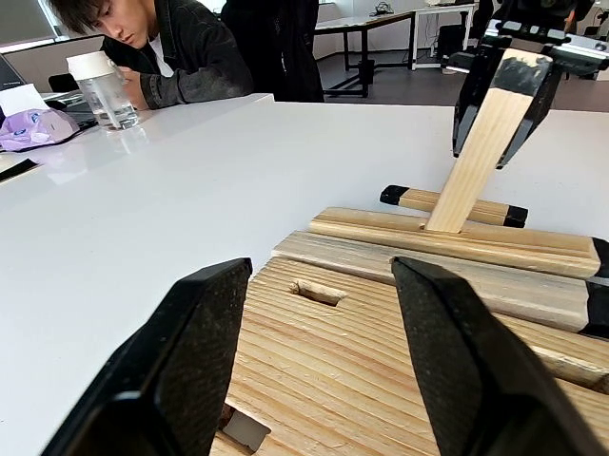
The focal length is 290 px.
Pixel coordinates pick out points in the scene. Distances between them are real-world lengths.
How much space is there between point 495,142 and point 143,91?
0.910 metres

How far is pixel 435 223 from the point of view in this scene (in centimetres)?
23.6

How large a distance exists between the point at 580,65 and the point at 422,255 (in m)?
0.147

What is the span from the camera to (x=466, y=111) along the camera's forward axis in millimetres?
216

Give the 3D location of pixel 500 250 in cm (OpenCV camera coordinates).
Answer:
(13.8, 0.3, 21.2)

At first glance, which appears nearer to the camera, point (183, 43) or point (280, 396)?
point (280, 396)

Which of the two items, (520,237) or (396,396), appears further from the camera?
(520,237)

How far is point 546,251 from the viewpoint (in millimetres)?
205

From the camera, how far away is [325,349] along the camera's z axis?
0.160m

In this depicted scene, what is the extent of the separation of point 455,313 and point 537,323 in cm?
14.1

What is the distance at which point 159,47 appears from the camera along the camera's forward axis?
2.671ft

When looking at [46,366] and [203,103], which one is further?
[203,103]

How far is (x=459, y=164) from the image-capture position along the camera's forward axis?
20.3 cm

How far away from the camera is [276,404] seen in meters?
0.139

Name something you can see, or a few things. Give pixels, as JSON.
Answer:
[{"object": "water bottle", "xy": [100, 89]}]

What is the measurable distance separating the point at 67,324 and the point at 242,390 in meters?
0.184

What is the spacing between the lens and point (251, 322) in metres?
0.181

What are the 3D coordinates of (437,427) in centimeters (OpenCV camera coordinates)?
(3.0, 4.4, 6.9)
